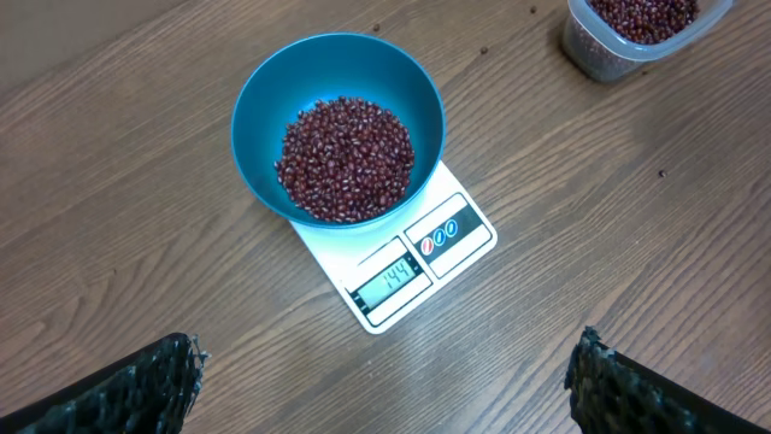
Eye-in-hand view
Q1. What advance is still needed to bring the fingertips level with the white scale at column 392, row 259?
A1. About 236 millimeters.

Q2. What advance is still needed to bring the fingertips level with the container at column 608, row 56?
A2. About 341 millimeters.

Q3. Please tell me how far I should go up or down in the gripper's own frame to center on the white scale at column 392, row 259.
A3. It's 120 millimeters down in the gripper's frame.

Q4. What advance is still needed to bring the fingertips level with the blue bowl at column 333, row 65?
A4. About 302 millimeters.

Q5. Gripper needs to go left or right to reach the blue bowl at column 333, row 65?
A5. Left, I think.

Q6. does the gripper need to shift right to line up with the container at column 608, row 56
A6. yes

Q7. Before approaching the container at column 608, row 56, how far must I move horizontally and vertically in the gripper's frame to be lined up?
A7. Move the gripper 218 millimeters right and 48 millimeters up.

